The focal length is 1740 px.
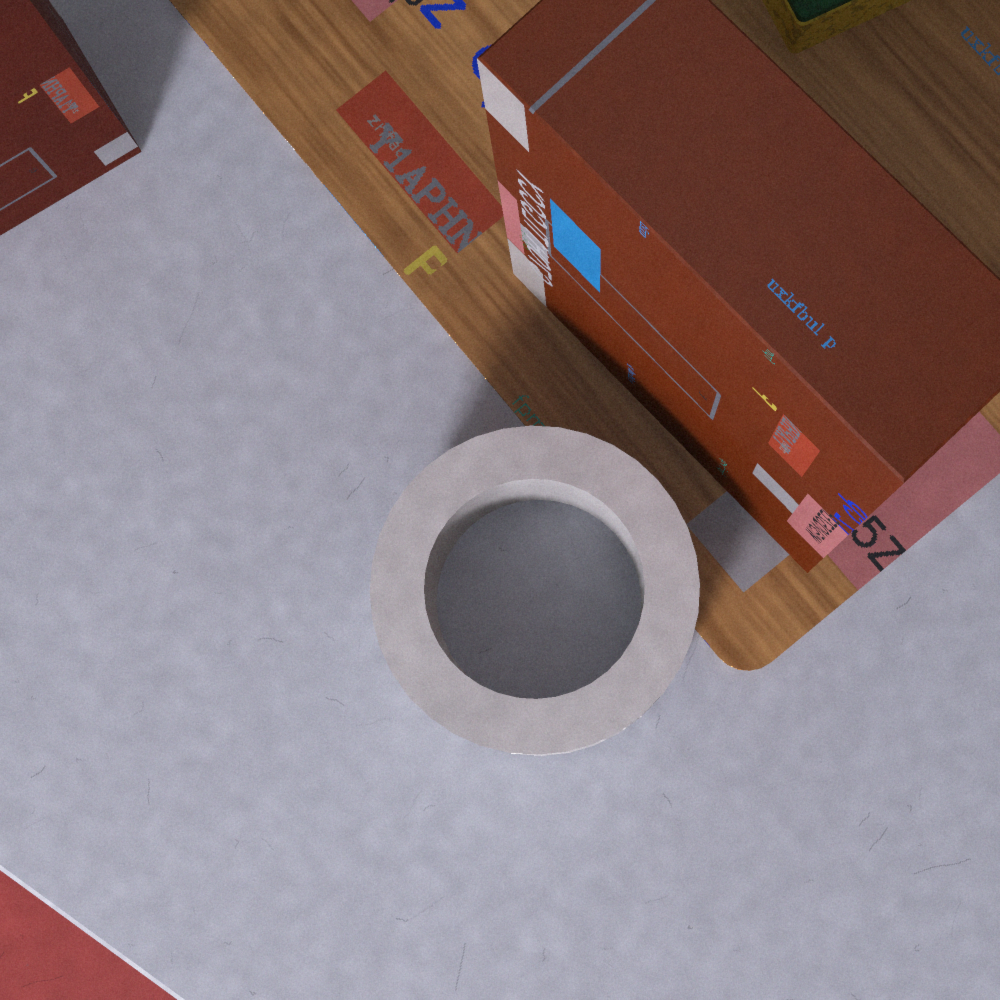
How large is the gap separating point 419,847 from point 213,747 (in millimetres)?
85

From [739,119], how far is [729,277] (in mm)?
43

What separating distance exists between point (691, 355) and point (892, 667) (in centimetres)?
17.6

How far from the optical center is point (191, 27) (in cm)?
68.9

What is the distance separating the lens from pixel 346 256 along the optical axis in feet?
2.202

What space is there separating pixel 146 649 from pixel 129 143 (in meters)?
0.195

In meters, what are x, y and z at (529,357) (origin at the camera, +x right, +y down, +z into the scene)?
(0.011, -0.054, 0.659)

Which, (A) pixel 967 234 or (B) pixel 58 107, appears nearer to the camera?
(B) pixel 58 107

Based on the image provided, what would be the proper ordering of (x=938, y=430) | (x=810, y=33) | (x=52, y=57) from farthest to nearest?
(x=810, y=33) → (x=52, y=57) → (x=938, y=430)

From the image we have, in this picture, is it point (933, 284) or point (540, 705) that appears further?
point (540, 705)

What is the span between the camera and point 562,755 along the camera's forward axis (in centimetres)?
63.8

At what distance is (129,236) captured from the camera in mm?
677

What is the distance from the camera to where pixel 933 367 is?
44.2 centimetres

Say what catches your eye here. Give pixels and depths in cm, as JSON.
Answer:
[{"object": "box", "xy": [736, 259], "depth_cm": 44.9}]

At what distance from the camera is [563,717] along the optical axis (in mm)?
590

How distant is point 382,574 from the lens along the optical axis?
1.972 feet

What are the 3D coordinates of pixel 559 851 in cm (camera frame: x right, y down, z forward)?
(2.2, 12.8, 63.2)

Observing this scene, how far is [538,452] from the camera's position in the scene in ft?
1.983
